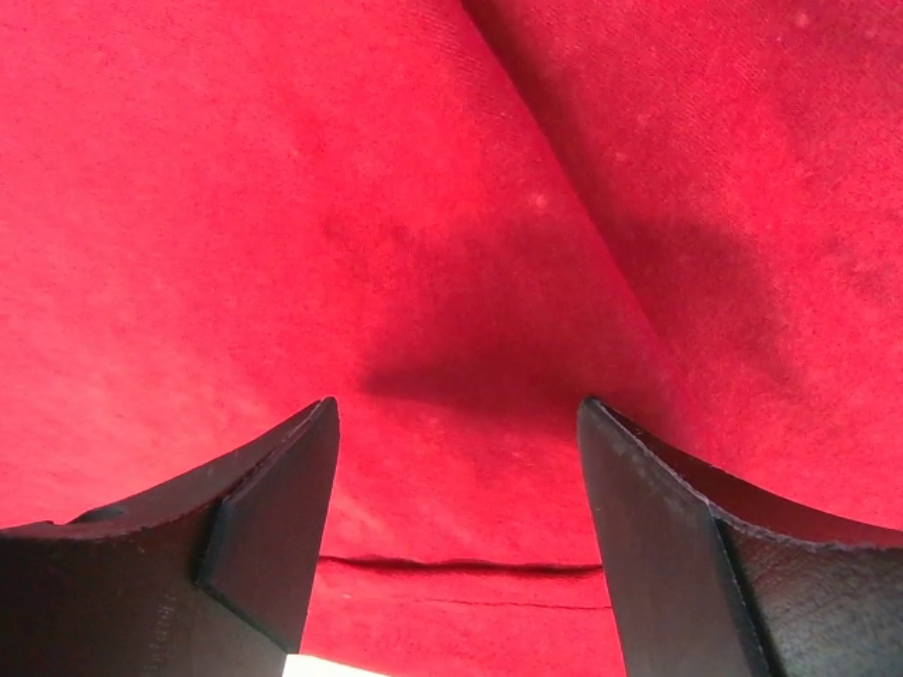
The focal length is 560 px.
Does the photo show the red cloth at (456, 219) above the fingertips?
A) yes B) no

A

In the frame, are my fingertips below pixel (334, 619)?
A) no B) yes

A

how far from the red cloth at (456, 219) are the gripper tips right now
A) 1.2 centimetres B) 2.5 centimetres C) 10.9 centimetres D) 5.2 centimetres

D

